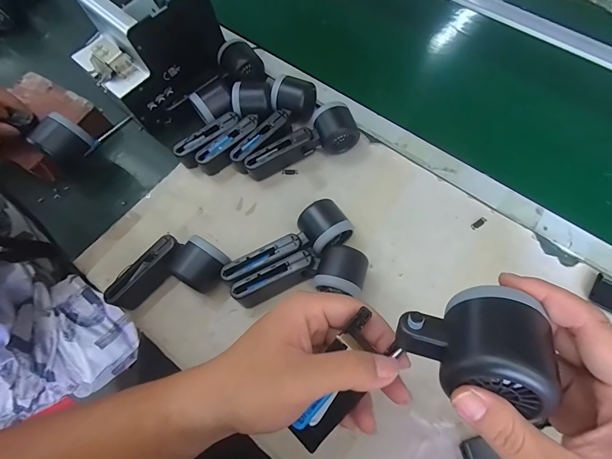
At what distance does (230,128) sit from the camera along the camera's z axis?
19.78 inches

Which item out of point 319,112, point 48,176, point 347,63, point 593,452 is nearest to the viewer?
point 593,452

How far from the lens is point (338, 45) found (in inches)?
34.91

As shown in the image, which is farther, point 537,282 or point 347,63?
point 347,63

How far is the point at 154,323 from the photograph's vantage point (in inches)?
17.40

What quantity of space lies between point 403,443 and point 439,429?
0.04 meters

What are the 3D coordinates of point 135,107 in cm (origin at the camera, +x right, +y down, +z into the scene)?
(-24.3, -17.7, 52.0)

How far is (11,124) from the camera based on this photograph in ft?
1.62

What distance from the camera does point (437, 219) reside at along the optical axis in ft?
1.49

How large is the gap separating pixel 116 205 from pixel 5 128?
16.1 cm

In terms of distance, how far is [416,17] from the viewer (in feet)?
2.44

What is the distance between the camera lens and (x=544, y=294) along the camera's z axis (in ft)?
0.58

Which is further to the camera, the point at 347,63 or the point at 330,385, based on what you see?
the point at 347,63

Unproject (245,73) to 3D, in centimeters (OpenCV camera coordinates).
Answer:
(-9.2, -24.4, 54.8)

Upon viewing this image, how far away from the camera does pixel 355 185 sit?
19.06 inches

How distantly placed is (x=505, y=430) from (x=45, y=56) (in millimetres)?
997

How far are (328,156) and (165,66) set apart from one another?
26.3 centimetres

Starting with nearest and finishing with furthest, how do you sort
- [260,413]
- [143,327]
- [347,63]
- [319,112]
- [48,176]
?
[260,413] < [143,327] < [319,112] < [48,176] < [347,63]

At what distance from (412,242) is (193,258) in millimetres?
279

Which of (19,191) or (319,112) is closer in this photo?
(319,112)

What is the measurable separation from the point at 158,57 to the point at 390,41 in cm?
56.8

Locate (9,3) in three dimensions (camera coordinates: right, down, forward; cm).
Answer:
(-53.8, -41.3, 67.9)

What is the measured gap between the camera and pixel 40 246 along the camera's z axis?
2.243 ft
